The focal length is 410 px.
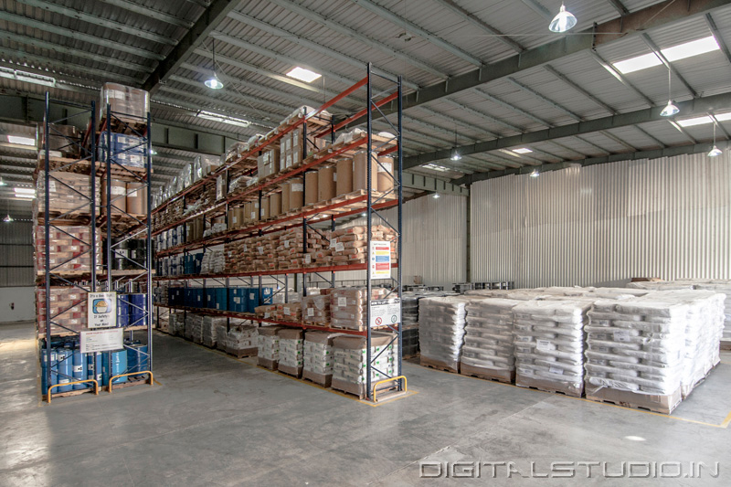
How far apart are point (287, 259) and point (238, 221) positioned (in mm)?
3114

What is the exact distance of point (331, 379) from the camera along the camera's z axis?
27.1 ft

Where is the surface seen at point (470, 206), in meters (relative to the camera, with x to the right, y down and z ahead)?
(6.00, -2.15, 23.48)

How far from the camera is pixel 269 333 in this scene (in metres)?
9.89

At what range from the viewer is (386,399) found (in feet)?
23.8

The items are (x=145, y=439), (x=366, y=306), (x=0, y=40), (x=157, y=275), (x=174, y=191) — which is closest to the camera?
(x=145, y=439)

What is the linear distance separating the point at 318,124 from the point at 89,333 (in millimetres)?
6366

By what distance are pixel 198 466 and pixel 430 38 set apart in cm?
920

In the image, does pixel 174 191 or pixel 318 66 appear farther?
pixel 174 191

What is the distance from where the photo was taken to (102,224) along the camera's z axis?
10.6 meters

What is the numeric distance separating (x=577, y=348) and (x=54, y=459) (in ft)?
25.7

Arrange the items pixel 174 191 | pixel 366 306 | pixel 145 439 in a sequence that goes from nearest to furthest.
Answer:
1. pixel 145 439
2. pixel 366 306
3. pixel 174 191

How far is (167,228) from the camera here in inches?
690

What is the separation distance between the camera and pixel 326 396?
761 cm

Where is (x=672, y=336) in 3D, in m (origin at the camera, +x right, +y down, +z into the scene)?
(4.75, 1.45, 6.35)

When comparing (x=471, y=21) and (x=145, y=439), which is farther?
(x=471, y=21)

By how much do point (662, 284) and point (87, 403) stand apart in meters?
16.1

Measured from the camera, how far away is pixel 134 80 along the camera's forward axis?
1106cm

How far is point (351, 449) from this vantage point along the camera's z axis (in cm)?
523

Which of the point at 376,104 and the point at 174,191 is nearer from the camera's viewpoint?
the point at 376,104

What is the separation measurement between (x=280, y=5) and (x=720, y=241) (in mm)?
17031

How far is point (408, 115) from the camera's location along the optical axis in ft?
47.2

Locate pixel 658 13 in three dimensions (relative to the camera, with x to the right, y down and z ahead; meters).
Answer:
(5.83, -4.59, 8.16)
